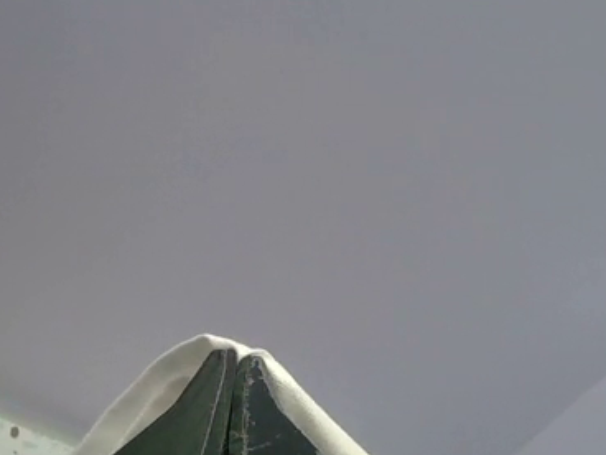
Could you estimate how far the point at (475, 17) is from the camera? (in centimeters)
74 centimeters.
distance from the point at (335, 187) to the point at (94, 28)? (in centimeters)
33 centimeters.
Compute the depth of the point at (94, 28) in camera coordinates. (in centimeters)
67 centimeters.
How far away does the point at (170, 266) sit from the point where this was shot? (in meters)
0.82 meters.
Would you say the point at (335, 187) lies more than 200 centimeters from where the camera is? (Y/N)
N.
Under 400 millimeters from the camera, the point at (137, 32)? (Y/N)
N.
